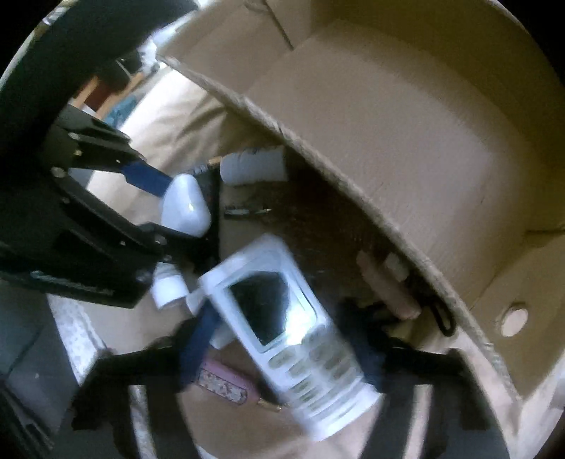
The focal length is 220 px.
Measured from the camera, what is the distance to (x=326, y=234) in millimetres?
132

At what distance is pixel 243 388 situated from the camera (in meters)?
0.123

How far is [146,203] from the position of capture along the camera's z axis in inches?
6.39

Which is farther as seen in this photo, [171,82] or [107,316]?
[171,82]

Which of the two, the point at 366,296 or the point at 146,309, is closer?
the point at 366,296

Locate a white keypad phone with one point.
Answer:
[300,353]

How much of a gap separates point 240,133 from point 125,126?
0.619 feet

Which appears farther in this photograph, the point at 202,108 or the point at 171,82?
the point at 171,82

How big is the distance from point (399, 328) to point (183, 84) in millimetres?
320

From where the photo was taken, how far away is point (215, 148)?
15.8 centimetres

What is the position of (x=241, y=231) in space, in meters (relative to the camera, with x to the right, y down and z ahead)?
(-0.026, -0.009, 0.142)

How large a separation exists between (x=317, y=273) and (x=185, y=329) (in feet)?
0.263

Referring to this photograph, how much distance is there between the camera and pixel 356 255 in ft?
0.412

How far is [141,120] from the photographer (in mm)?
193

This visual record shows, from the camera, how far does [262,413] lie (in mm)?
117

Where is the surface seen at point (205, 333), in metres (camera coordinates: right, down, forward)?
(-0.034, 0.040, 0.089)

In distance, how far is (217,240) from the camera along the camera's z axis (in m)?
0.144
